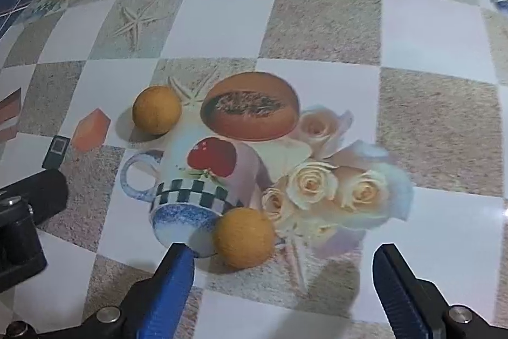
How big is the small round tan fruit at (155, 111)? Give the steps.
Physical size ≈ 2.5 cm
Edges: (147, 132), (166, 86)
Size in pixels = sqrt((166 - 147)^2 + (132 - 86)^2) = 50 px
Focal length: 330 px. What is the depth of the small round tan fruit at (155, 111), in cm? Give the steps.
Depth = focal length * physical size / size in pixels = 330 * 2.5 / 50 = 16.5 cm
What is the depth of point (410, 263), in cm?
12.9
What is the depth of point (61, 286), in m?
0.150
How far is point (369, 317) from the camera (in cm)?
12.4
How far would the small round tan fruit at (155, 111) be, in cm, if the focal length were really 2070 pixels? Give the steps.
Depth = focal length * physical size / size in pixels = 2070 * 2.5 / 50 = 103.5 cm
